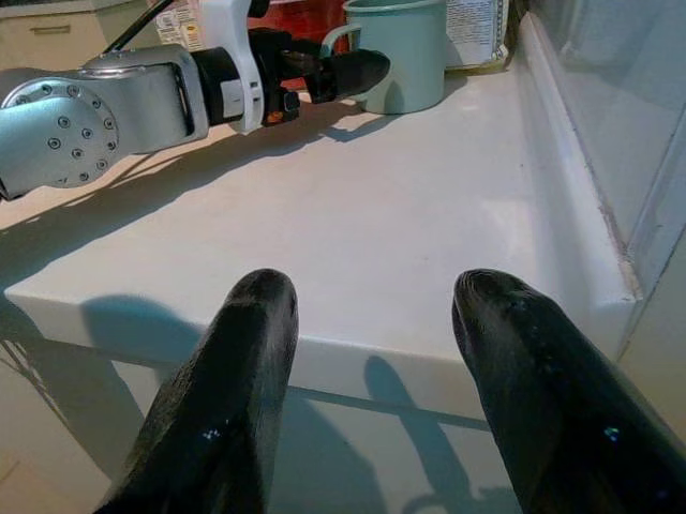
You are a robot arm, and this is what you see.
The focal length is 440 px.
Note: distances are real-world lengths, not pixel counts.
(1) So how far is the spot at pixel (162, 178) from the spot at pixel (212, 242)? Use a full sentence.
Solution: Taking depth into account, the spot at pixel (162, 178) and the spot at pixel (212, 242) are 4.0 inches apart.
(2) For the spot at pixel (212, 242) and the spot at pixel (558, 354), how much farther from the camera is the first? Use a full sentence.
Solution: The depth gap between the spot at pixel (558, 354) and the farther spot at pixel (212, 242) is 6.5 inches.
(3) Which object, the spot at pixel (670, 189) or the spot at pixel (94, 170), has more distance to the camera? Use a full sentence.
Solution: Between the spot at pixel (670, 189) and the spot at pixel (94, 170), the more distant from the lens is the spot at pixel (94, 170).
(4) Say which is more distant from the camera: the spot at pixel (298, 129) or the spot at pixel (540, 330). Use a full sentence.
Solution: Between the spot at pixel (540, 330) and the spot at pixel (298, 129), the one that lies farther from the camera is the spot at pixel (298, 129).
